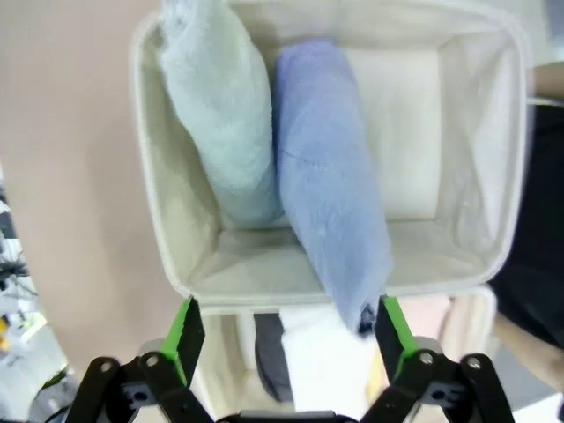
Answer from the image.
I'd like the distance from the camera to the dark grey roll seen at x=269, y=352.

About 343 millimeters

Report the depth value at the blue towel seen at x=331, y=211.

About 199 millimeters

Which one is more in the foreground, the white roll seen at x=321, y=369 or the point at x=395, y=26?

The point at x=395, y=26

Is the distance from the camera to the point at x=466, y=185 smaller than the distance from the camera to the point at x=297, y=63? Yes or no?

No

Checking: how far is the point at x=304, y=237 from my camera right now?

About 223 millimeters

What is the range offset of the point at x=277, y=33 behind the point at x=149, y=146?

About 43 millimeters

What's the camera depth reading for the mint towel seen at x=220, y=133?

About 203 millimeters

Under 500 millimeters from the camera, the point at x=323, y=345? Yes or no?

Yes

